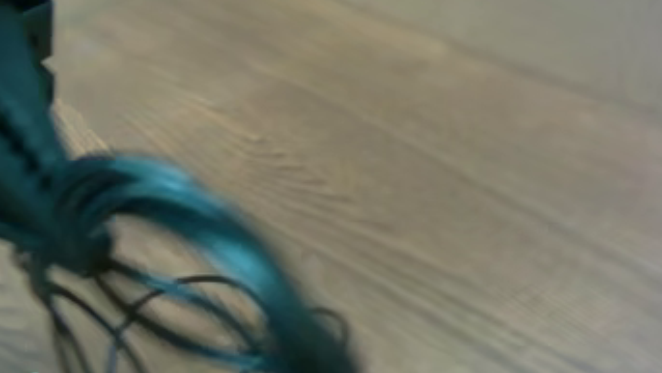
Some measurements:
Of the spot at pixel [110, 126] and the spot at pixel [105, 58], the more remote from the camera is the spot at pixel [105, 58].
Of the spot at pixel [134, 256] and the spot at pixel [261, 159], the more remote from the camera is the spot at pixel [261, 159].
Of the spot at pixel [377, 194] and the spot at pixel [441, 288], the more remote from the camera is the spot at pixel [377, 194].
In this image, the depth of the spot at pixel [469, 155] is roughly 23.6 in.
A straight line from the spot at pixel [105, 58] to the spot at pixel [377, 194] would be 19.1 in long.
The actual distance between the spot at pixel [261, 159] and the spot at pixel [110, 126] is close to 8.2 in.
